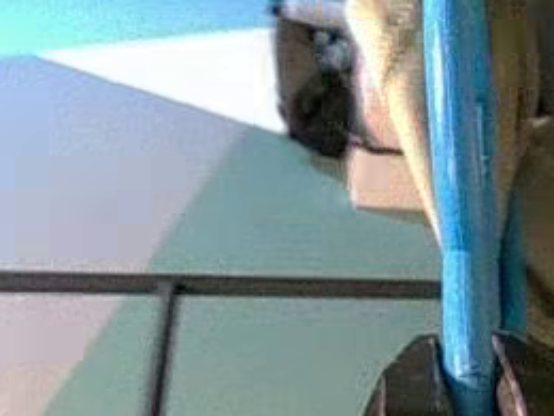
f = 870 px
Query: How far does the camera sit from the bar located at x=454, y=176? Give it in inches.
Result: 3.9
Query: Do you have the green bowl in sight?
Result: No
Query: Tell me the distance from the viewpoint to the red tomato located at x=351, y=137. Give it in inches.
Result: Not in the image
